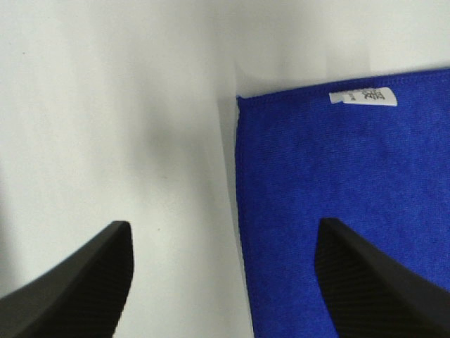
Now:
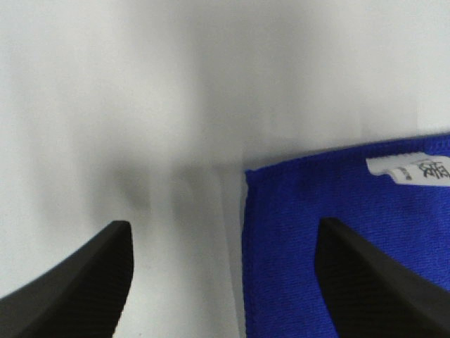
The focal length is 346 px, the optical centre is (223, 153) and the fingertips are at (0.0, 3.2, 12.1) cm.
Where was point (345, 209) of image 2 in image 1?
[314, 133]
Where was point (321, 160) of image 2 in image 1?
[295, 94]
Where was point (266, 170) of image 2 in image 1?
[252, 99]
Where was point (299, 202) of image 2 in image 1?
[279, 128]
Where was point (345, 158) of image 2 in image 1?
[313, 93]
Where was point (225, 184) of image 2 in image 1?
[221, 107]
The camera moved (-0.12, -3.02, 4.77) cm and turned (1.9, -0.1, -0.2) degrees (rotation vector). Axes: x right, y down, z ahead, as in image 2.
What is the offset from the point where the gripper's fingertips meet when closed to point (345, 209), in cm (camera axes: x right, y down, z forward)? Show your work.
In image 1: (314, 133)
Lens distortion: small
Corrected for the turn = (314, 133) rotated by (-1.9, 0.1, 0.2) degrees = (315, 145)
Shift in y = 145 − 209 = -64 px
Pixels from centre = 145 − 153 = -8 px
Depth = (focal length × move down − pixels from centre × move ahead) / shift = (346 × (-3.02) − (-8) × 4.77) / (-64) = (-1044.92 − (-38.16)) / (-64) = -1006.76 / (-64) = 15.7 cm
Right of the camera = (x − centre x) × depth / focal length = (345 − 223) × 15.7 / 346 = 5.5 cm
Down from the camera = (y − centre y) × depth / focal length = (209 − 153) × 15.7 / 346 = 2.5 cm
From the fingertips = (right, down, depth) − fingertips = (5.5, 2.5, 15.7) − (0.0, 3.2, 12.1) = (5.5, -0.7, 3.6) cm
Would closing now pinch that exact spot? no
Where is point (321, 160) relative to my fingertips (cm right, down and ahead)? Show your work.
In image 1: (295, 94)
Lens distortion: small
Corrected for the turn = (295, 94) rotated by (-1.9, 0.1, 0.2) degrees = (295, 106)
Shift in y = 106 − 160 = -54 px
Pixels from centre = 106 − 153 = -47 px
Depth = (focal length × move down − pixels from centre × move ahead) / shift = (346 × (-3.02) − (-47) × 4.77) / (-54) = (-1044.92 − (-224.19)) / (-54) = -820.73 / (-54) = 15.2 cm
Right of the camera = (x − centre x) × depth / focal length = (321 − 223) × 15.2 / 346 = 4.3 cm
Down from the camera = (y − centre y) × depth / focal length = (160 − 153) × 15.2 / 346 = 0.3 cm
From the fingertips = (right, down, depth) − fingertips = (4.3, 0.3, 15.2) − (0.0, 3.2, 12.1) = (4.3, -2.9, 3.1) cm
Would closing now pinch that exact spot? no
